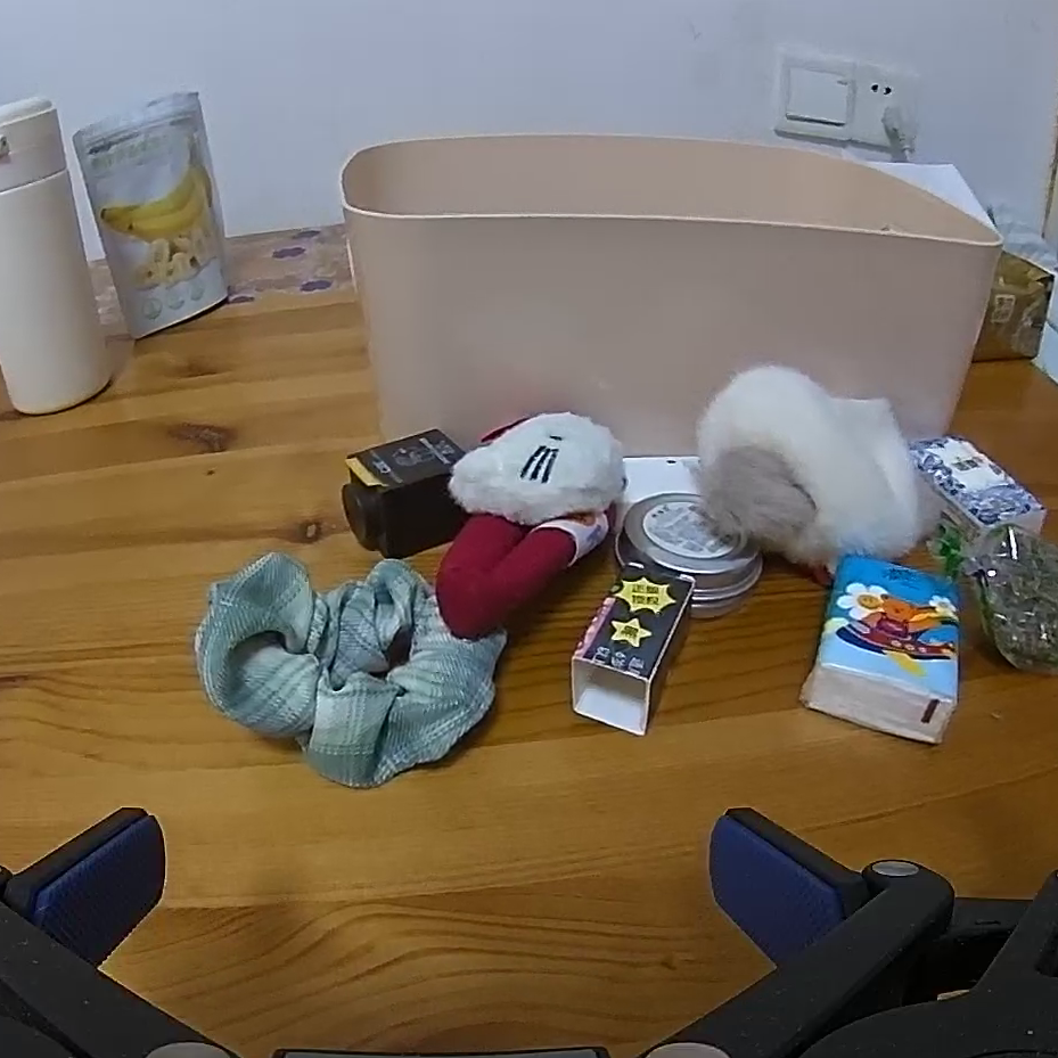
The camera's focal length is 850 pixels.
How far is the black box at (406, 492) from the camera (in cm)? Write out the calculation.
Actual span ≈ 4.3 cm
Edges: (391, 442), (424, 550)
Apparent span = √((424 - 391)² + (550 - 442)²) = 113 px
Depth = focal length × actual span / apparent span = 850 × 4.3 / 113 = 32.3 cm
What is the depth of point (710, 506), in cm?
27.4
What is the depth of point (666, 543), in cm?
28.4
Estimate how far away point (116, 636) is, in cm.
29.3
